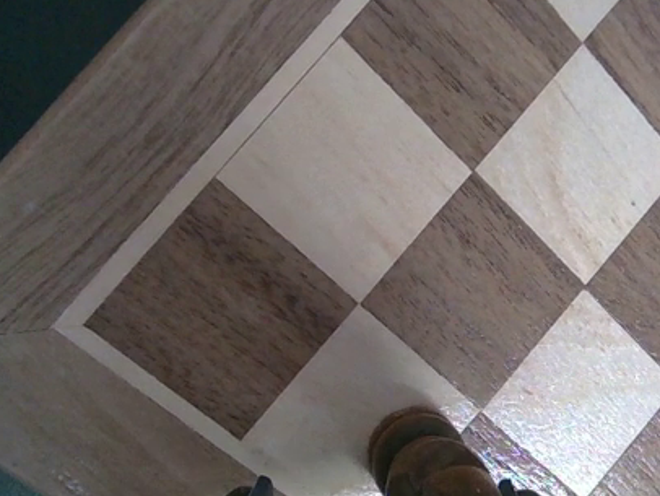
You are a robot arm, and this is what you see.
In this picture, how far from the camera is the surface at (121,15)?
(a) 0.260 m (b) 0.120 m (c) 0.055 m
b
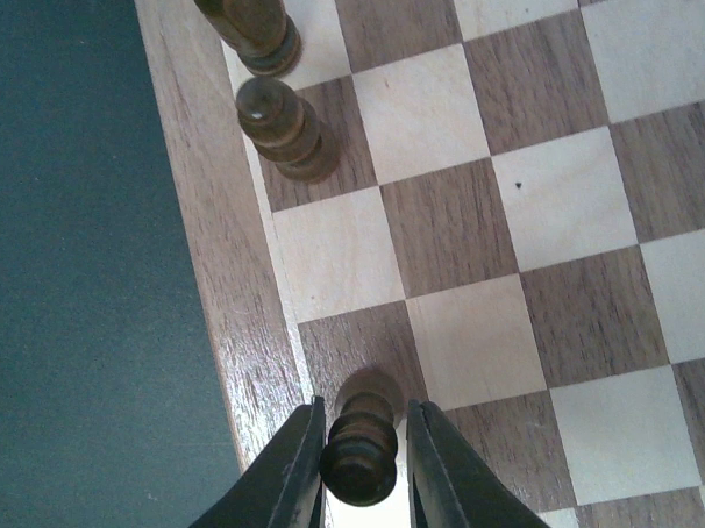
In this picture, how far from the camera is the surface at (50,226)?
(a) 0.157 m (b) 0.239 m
a
